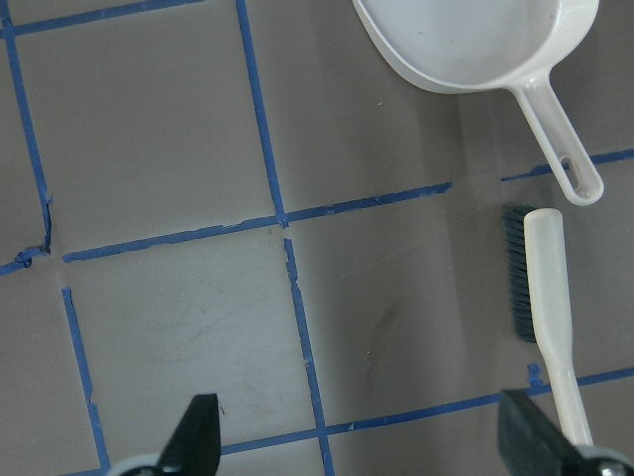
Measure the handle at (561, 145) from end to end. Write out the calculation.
Real size ≈ 12.7 cm
Edge pixels: (528, 79), (591, 203)
Apparent size = √((591 − 528)² + (203 − 79)²) = 139 px
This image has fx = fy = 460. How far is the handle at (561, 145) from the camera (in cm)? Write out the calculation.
Depth = focal length × real size / apparent size = 460 × 12.7 / 139 = 42.0 cm
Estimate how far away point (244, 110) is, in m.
0.479
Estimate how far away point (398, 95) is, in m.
0.481
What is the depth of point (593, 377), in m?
0.508
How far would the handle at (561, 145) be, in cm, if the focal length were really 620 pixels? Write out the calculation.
Depth = focal length × real size / apparent size = 620 × 12.7 / 139 = 56.6 cm
